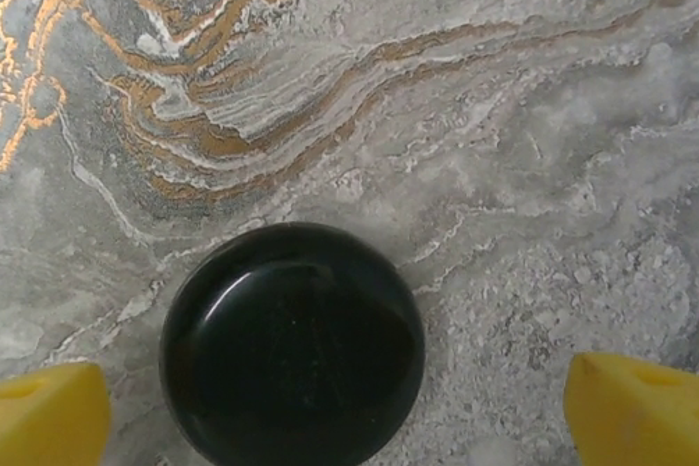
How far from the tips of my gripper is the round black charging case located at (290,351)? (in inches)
0.4 in
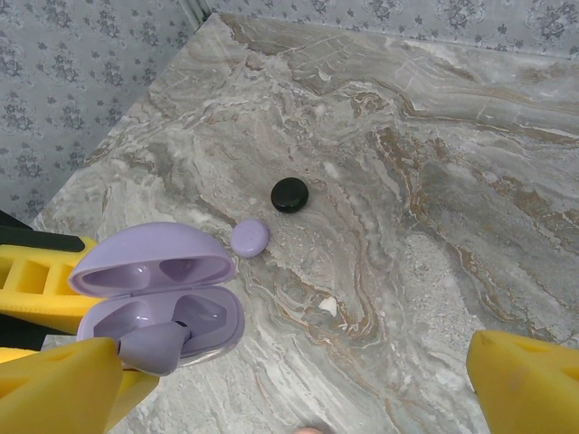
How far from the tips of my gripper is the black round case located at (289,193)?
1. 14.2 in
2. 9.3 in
1
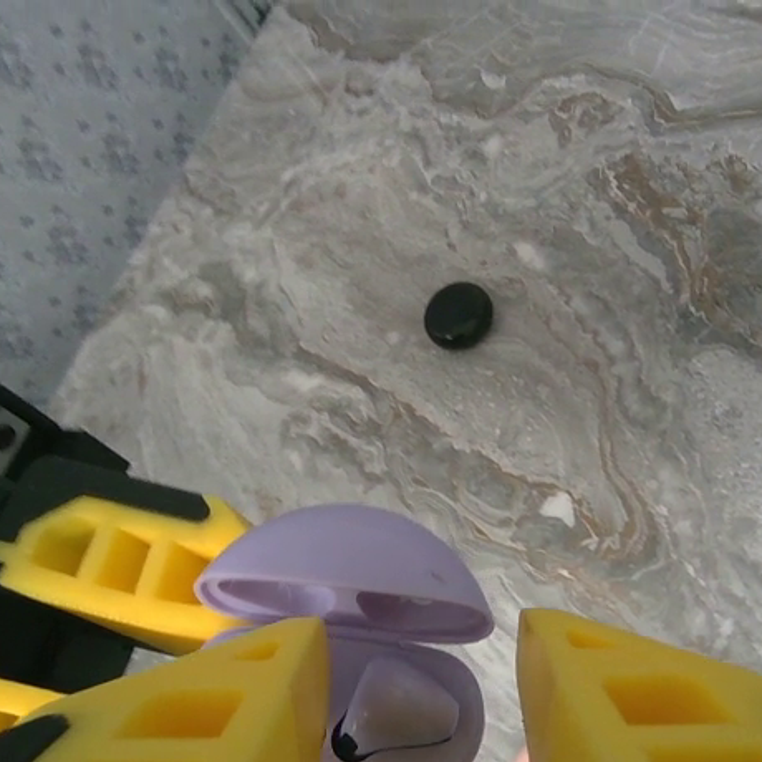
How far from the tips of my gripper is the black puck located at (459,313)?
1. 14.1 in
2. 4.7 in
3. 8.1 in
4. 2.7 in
1
